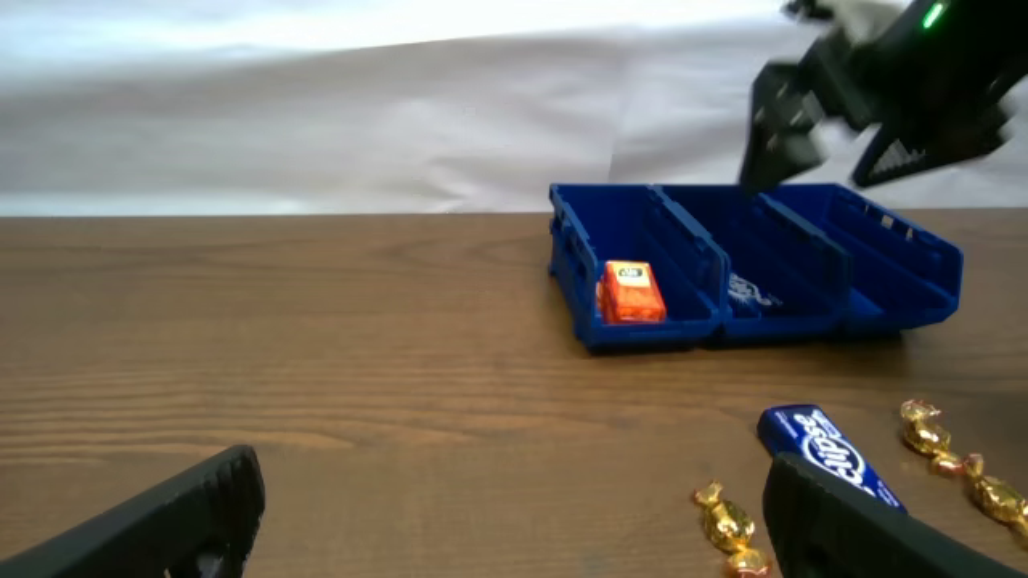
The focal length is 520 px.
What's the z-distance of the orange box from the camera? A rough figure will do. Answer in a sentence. From the viewpoint of this photo, the orange box is 15 inches away.
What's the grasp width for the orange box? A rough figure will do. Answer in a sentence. The orange box has a width of 2 inches.
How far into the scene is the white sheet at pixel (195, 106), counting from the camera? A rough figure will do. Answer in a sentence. The camera is separated from the white sheet by 21 inches.
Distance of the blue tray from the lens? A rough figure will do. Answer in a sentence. From where the picture was taken, the blue tray is about 17 inches away.
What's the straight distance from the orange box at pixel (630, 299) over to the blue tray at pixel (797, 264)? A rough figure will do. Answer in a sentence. The distance separating the orange box at pixel (630, 299) and the blue tray at pixel (797, 264) is roughly 6 inches.
